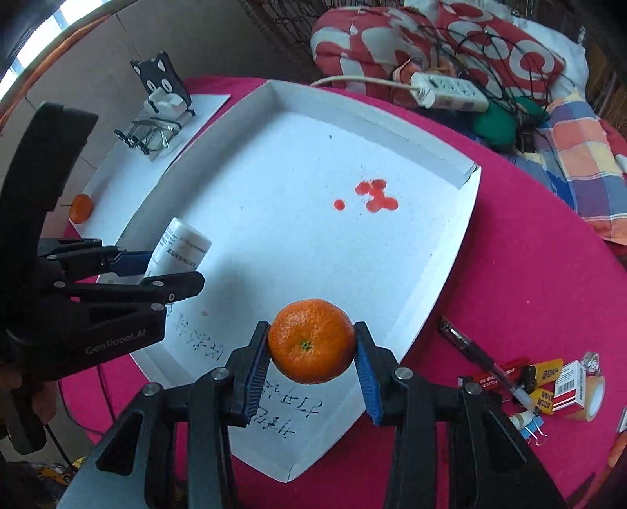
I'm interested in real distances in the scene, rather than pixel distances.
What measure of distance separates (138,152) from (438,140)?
390mm

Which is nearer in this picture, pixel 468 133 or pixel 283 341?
pixel 283 341

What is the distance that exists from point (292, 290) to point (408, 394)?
0.13 metres

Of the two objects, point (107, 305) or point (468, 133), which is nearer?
point (107, 305)

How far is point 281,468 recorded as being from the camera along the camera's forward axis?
126 mm

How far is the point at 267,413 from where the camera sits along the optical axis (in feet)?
0.54

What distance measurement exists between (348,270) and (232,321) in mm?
103

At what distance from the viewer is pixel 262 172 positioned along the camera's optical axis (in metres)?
0.22

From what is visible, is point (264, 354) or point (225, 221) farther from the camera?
point (225, 221)

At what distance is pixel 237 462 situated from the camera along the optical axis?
15.2cm

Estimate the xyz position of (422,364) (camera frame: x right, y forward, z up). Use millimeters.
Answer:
(87, 163, -78)

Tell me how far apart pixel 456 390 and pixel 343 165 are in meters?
0.21

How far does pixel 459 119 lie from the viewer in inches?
10.45

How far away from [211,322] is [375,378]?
15.5cm

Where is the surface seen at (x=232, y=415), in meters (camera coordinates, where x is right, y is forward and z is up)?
(-0.024, 0.062, -0.047)

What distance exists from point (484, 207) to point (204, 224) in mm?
280

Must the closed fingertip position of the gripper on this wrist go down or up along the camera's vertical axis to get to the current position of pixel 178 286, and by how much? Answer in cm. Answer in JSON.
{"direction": "up", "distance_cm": 2.3}

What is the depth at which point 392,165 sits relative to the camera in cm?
21.3

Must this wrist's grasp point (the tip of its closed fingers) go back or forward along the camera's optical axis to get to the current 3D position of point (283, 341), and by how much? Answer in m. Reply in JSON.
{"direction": "back", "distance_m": 0.031}

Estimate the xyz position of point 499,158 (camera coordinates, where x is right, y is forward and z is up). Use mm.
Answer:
(235, 210, 132)

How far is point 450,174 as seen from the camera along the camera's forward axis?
19.2 centimetres

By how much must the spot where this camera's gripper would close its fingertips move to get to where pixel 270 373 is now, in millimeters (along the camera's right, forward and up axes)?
(-33, 43, -48)

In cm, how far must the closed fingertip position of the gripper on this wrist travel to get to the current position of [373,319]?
6.7

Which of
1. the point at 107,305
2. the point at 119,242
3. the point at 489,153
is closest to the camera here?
the point at 107,305

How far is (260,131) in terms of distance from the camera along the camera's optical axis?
9.54 inches

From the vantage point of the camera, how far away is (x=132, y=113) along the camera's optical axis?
280 millimetres

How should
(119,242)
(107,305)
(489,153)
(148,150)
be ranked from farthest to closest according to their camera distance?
(148,150) > (489,153) > (119,242) > (107,305)
